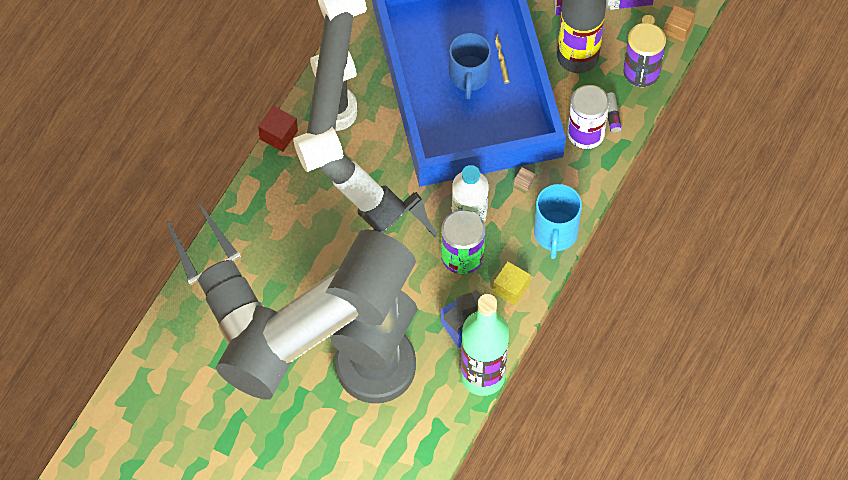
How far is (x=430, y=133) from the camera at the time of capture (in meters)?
4.403

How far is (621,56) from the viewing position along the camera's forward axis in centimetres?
447.3

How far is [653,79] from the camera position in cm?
442.7

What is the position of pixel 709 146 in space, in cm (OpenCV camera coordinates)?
(61.3, -20.1, 535.7)

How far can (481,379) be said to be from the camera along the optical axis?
4.129 m

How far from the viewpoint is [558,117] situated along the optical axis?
433.5cm

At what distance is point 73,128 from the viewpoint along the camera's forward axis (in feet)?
17.623

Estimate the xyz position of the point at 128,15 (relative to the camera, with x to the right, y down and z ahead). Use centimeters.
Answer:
(-65.0, -49.4, 549.2)

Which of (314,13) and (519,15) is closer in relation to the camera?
(519,15)

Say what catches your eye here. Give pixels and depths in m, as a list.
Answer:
- block [524, 179]: 4.338 m
- bottle [470, 192]: 4.213 m

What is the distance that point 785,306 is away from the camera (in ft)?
17.051

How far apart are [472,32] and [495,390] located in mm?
696

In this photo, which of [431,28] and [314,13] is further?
[314,13]

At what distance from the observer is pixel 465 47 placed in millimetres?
4436

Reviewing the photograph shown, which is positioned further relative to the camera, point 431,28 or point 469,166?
point 431,28

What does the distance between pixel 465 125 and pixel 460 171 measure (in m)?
0.107

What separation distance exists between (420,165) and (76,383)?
116.6 centimetres

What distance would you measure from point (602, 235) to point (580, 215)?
1.019 metres
